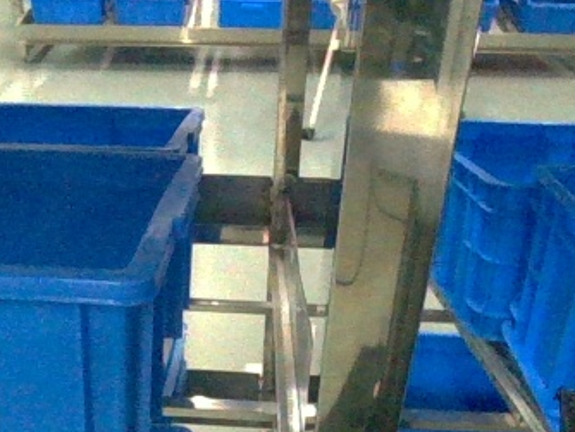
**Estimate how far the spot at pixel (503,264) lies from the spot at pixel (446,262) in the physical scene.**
About 0.135 metres

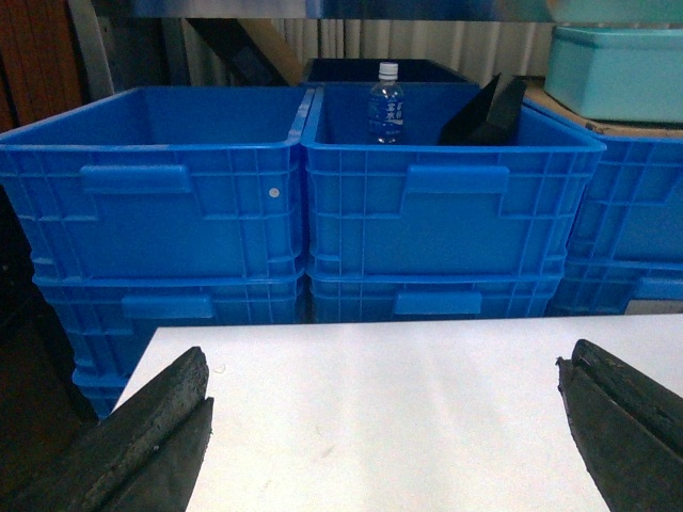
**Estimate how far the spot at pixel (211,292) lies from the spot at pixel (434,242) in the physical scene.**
About 0.263 metres

